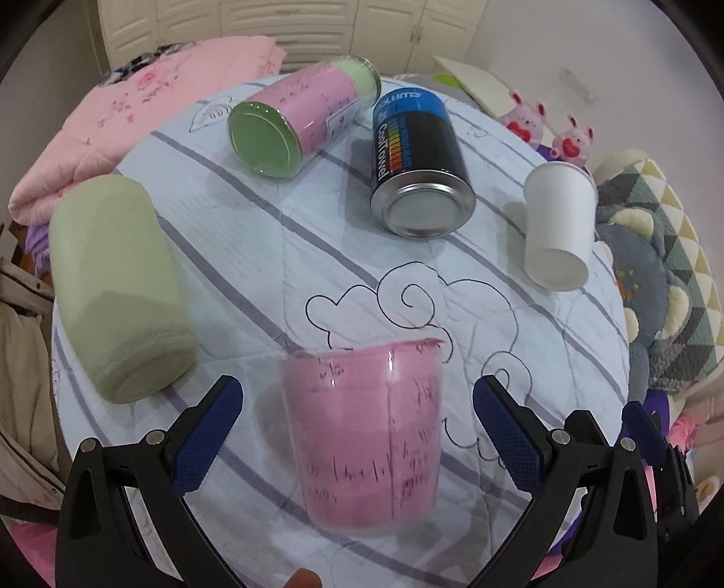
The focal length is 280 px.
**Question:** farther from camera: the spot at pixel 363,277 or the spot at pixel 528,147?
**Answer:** The spot at pixel 528,147 is the more distant one.

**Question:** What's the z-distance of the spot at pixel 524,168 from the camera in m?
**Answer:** I'd say 0.248 metres.

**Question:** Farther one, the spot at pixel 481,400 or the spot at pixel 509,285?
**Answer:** The spot at pixel 509,285, it's more distant.

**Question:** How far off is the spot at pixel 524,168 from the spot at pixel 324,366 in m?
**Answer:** ~0.309 metres

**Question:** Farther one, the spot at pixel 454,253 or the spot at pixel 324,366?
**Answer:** The spot at pixel 454,253 is farther.

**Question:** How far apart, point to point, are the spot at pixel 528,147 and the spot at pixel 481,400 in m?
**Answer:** That's roughly 0.349 metres.

